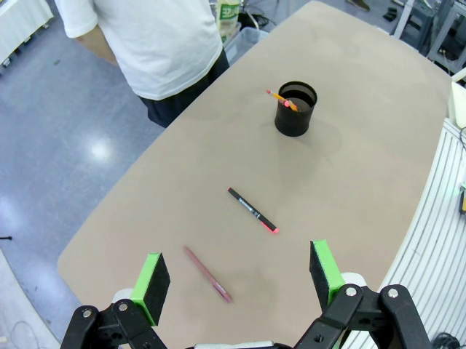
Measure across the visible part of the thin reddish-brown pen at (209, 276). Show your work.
True span ~ 14.4 cm
Endpoints: (183, 246), (231, 302)
Span in the image = sqrt((231 - 183)**2 + (302 - 246)**2) = 74 px
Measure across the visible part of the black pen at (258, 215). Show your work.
True span ~ 13.6 cm
Endpoints: (228, 189), (277, 233)
Span in the image = sqrt((277 - 228)**2 + (233 - 189)**2) = 66 px
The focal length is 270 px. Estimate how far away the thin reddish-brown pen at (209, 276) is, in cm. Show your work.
Depth = focal length * true span / span in the image = 270 * 14.4 / 74 = 52.5 cm
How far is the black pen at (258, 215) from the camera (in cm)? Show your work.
Depth = focal length * true span / span in the image = 270 * 13.6 / 66 = 55.6 cm
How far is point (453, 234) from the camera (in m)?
0.597
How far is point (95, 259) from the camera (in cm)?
51.5
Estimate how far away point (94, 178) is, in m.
1.645
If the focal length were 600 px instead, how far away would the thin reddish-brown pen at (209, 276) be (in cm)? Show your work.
Depth = focal length * true span / span in the image = 600 * 14.4 / 74 = 116.8 cm
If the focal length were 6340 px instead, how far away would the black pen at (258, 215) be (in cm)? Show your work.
Depth = focal length * true span / span in the image = 6340 * 13.6 / 66 = 1306.4 cm
